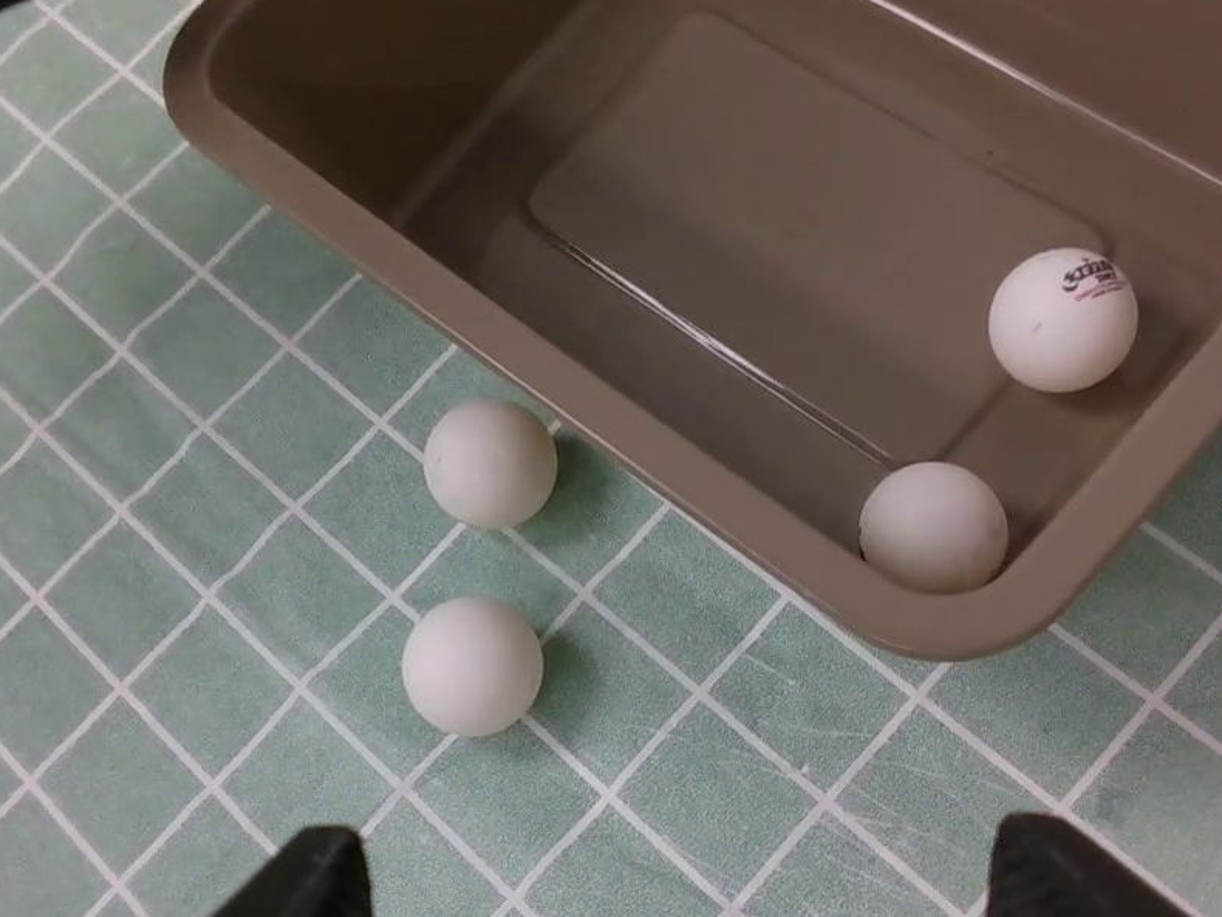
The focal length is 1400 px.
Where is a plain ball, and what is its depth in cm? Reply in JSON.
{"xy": [930, 518], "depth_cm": 37.1}
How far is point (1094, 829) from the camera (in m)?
0.373
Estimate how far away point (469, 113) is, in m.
0.484
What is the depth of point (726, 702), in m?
0.405
